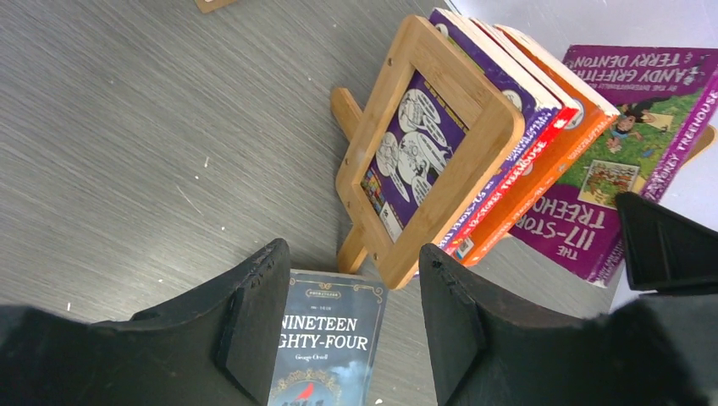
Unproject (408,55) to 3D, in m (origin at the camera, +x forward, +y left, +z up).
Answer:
(0.299, -0.041, 0.123)

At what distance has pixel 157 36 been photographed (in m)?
0.328

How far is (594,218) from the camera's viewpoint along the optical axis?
0.308 m

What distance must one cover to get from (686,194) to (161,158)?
0.830 meters

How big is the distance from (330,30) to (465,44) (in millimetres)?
207

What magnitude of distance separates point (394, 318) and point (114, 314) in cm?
31.8

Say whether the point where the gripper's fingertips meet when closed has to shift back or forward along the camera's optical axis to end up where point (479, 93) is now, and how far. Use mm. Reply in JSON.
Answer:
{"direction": "forward", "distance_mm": 92}

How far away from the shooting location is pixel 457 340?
90 millimetres

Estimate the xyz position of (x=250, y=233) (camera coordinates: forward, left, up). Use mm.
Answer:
(382, 113, -30)

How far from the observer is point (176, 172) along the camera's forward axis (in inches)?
13.46

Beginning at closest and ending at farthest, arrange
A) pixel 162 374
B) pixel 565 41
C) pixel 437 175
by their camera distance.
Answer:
1. pixel 162 374
2. pixel 437 175
3. pixel 565 41

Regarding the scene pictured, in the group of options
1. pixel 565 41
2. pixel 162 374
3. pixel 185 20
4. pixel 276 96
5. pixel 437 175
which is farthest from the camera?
pixel 565 41

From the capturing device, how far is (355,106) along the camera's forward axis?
0.388 m

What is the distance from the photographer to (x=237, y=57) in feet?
1.197

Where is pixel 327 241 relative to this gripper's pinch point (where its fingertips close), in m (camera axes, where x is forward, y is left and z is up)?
(0.281, 0.034, -0.025)

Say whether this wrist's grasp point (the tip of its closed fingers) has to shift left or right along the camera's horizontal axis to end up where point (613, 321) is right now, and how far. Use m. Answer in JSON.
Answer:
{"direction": "right", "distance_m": 0.031}

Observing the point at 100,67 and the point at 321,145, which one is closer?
the point at 100,67

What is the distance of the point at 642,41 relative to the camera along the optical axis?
1.478 feet

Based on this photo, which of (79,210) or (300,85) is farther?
(300,85)

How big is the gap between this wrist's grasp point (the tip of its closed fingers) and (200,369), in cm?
8.8

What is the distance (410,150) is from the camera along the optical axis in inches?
12.82

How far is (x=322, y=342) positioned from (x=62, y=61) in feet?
1.121

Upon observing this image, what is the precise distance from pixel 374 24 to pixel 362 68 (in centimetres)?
5.7

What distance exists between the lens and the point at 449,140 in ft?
0.930

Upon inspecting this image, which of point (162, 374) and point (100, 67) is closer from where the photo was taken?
point (162, 374)

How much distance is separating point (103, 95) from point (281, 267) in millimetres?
284

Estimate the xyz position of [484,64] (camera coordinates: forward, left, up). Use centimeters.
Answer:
(24.9, -8.6, 9.6)
